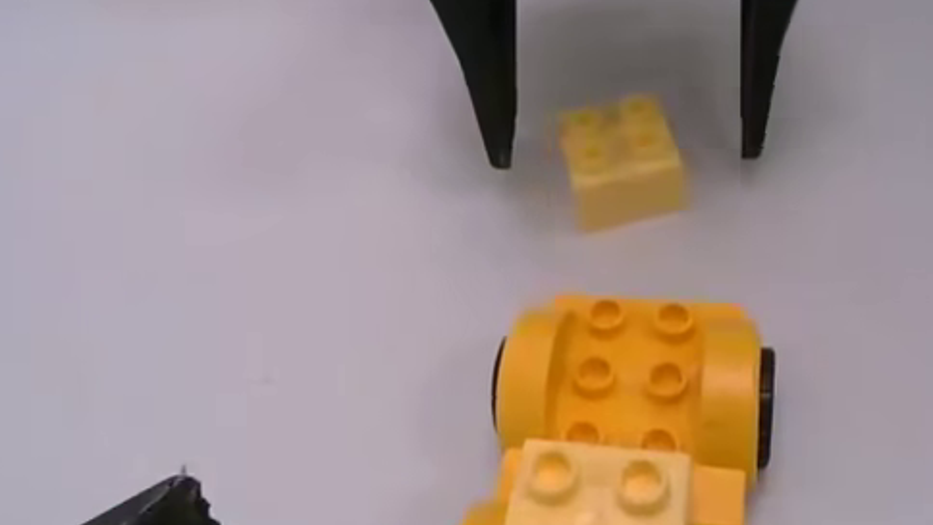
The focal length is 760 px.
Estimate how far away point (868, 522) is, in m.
0.161
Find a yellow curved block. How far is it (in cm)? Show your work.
Location: (652, 375)
Opposite edges: (502, 360), (758, 396)
Apparent size = √((758 − 502)² + (396 − 360)²) = 259 px
Actual size ≈ 5.4 cm
Depth = focal length × actual size / apparent size = 760 × 5.4 / 259 = 15.8 cm
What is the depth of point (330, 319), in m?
0.222
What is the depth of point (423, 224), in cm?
24.1
